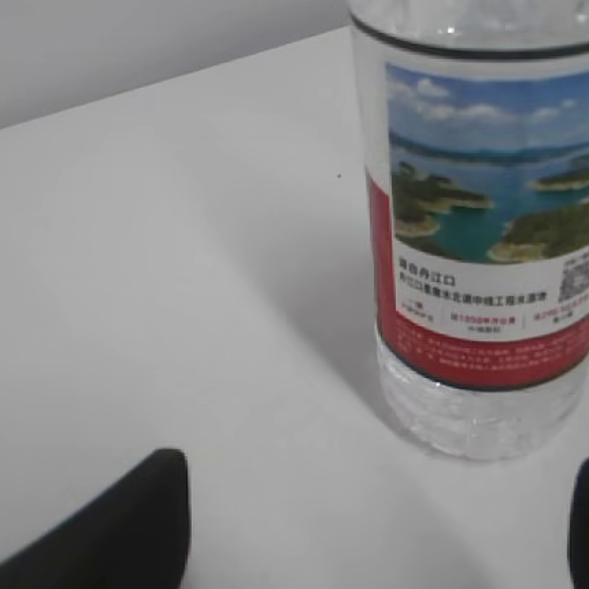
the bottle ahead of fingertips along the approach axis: 2.6 centimetres
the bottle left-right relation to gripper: right
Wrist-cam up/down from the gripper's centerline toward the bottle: up
